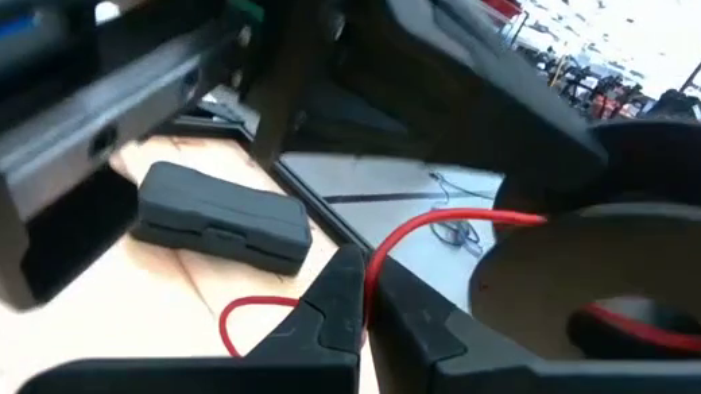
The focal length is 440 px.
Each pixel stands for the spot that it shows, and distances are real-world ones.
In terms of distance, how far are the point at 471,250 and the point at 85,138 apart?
2.56 metres

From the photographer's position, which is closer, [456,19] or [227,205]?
[456,19]

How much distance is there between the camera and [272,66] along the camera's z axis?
0.304ft

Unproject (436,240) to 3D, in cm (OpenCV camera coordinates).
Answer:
(46.4, 24.0, 243.1)

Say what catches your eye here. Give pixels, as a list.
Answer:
- red cord (391, 242)

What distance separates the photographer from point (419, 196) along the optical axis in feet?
9.56

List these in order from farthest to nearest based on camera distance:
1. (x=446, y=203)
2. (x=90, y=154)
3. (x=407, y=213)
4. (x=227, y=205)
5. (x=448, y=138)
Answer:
(x=446, y=203) > (x=407, y=213) > (x=227, y=205) > (x=448, y=138) > (x=90, y=154)

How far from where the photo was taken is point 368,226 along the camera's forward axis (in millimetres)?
2254

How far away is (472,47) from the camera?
0.10 meters

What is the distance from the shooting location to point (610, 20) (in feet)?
14.56

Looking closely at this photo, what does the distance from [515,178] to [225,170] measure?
45.6 cm

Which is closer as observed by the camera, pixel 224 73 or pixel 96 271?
pixel 224 73

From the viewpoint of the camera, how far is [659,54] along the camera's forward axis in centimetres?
422.8

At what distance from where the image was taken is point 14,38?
0.06 meters

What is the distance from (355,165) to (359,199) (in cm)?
48.2

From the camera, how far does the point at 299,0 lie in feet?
0.27

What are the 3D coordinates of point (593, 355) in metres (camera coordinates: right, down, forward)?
(0.059, 0.039, 0.110)

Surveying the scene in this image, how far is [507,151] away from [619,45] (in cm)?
526.3
